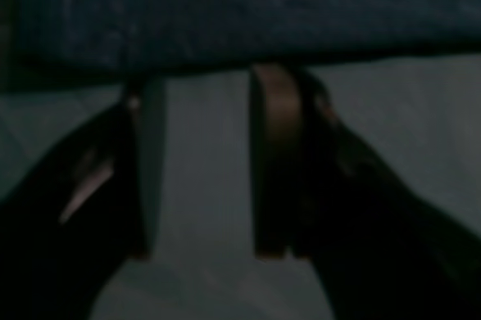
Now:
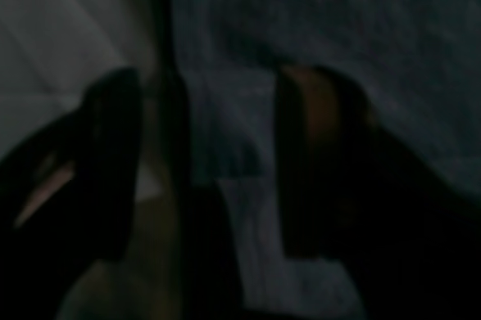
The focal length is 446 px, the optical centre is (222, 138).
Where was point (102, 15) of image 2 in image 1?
out of view
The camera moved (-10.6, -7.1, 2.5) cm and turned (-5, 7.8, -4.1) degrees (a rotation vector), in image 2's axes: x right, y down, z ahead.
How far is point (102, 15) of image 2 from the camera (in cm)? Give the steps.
Same point in image 1: out of view, so can't triangulate
Depth ~ 17.5 cm
